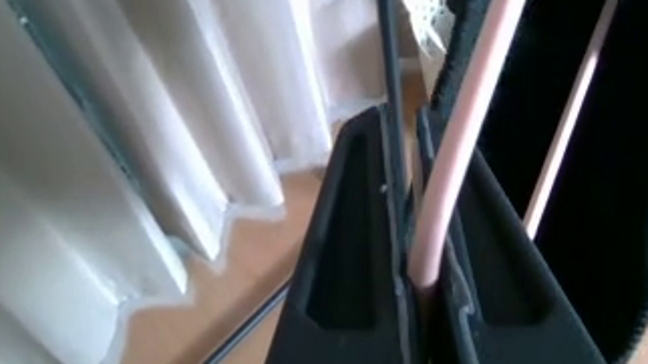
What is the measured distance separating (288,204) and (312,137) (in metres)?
0.156

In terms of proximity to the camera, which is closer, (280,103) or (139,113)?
(139,113)

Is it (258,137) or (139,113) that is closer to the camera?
(139,113)

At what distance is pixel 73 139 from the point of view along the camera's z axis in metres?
0.926

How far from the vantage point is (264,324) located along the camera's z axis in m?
1.283

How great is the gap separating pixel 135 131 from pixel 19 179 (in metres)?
0.184

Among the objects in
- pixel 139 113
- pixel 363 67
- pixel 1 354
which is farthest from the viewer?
pixel 363 67

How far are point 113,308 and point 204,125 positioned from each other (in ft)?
1.368

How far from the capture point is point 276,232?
1392 mm

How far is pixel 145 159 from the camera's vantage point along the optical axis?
105.2 cm

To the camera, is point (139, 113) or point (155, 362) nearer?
point (139, 113)

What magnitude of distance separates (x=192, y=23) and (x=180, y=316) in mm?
622

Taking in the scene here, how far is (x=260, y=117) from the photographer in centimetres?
130.5

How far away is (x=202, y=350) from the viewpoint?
1272 mm

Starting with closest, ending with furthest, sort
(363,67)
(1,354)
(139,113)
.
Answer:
(139,113), (1,354), (363,67)

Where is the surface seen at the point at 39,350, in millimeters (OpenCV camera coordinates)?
(-491, 292, 1166)

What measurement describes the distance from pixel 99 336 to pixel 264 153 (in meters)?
0.465

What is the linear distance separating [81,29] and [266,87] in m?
0.457

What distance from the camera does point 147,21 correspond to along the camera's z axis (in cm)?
95.0

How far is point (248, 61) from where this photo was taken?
1.169m

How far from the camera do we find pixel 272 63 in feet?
3.879

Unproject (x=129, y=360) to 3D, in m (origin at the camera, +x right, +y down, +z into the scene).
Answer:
(-0.370, 0.343, 1.287)

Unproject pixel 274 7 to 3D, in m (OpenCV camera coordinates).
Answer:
(-0.079, -0.288, 1.071)
